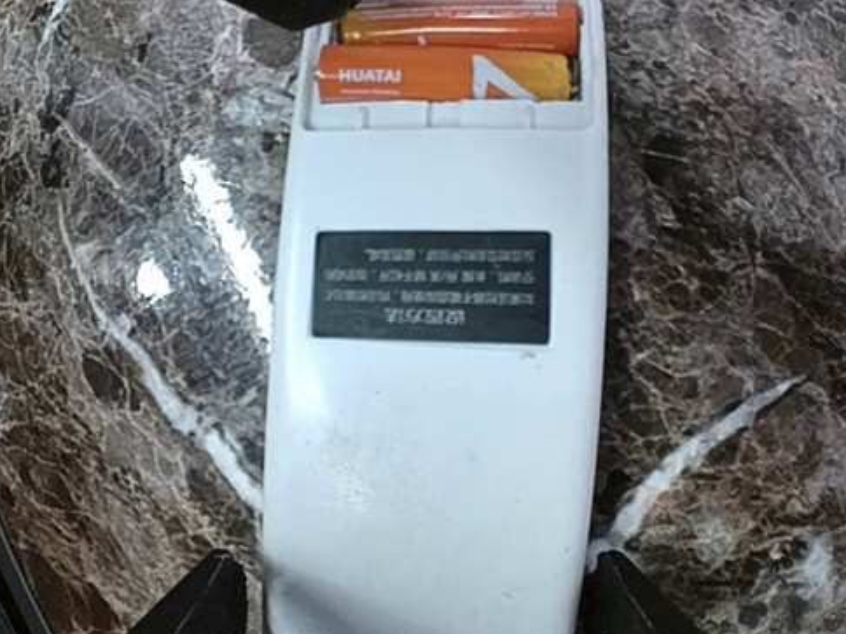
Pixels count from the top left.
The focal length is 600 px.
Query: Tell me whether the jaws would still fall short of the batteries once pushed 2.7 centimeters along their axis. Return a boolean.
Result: true
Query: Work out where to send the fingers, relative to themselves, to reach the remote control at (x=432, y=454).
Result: The fingertips need to go 0.2 centimeters right, 2.6 centimeters up and 0.5 centimeters forward.
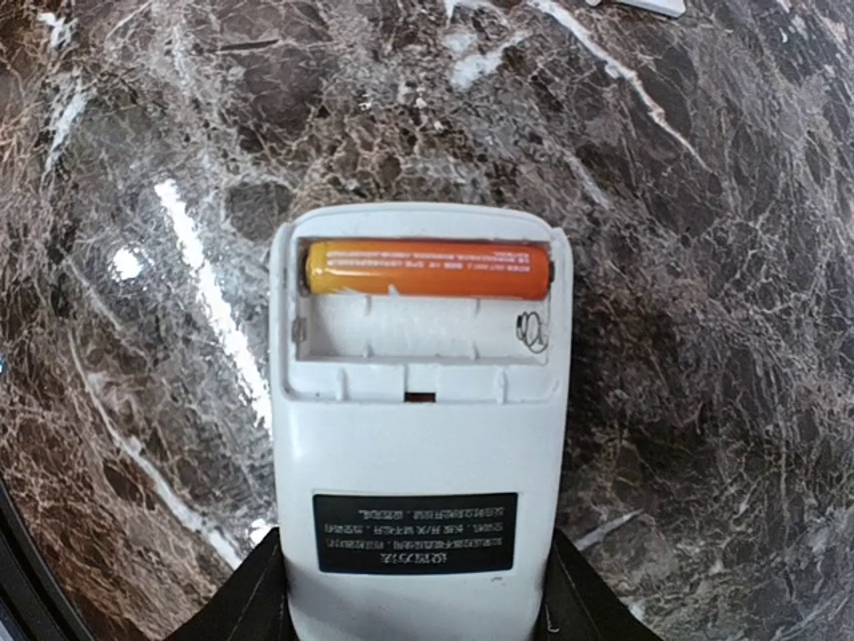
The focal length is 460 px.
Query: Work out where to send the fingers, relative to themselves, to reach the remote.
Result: The fingertips need to go 0.0 centimeters right, 3.3 centimeters up and 0.2 centimeters back.
